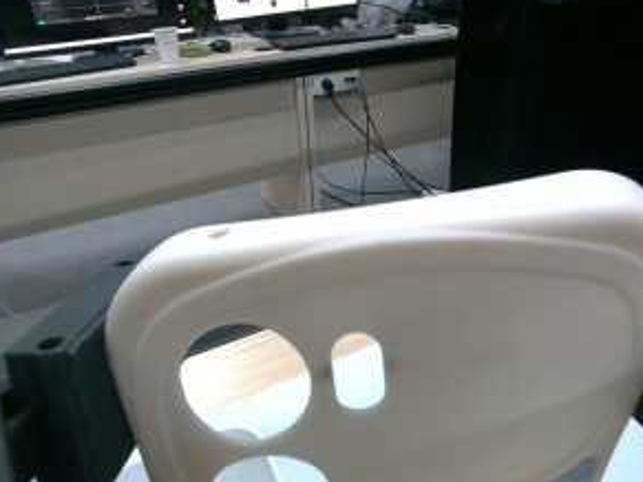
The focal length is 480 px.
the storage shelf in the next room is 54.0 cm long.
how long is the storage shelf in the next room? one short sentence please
the storage shelf in the next room is 54.0 cm long.
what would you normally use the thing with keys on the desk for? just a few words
typing on a computer
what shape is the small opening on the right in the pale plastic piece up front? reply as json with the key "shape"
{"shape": "rounded oblong"}
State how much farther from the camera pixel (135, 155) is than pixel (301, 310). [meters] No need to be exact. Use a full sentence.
In this image, pixel (135, 155) is behind pixel (301, 310) by roughly 1.4 meters.
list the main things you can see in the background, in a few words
monitors, keyboards, mouse, cup, desk, cables, outlet
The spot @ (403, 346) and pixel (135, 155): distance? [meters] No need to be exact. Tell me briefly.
The spot @ (403, 346) and pixel (135, 155) are 1.6 meters apart.
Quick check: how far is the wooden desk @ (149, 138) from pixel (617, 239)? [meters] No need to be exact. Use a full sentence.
The estimated distance from pixel (617, 239) to the wooden desk @ (149, 138) is 1.6 meters.
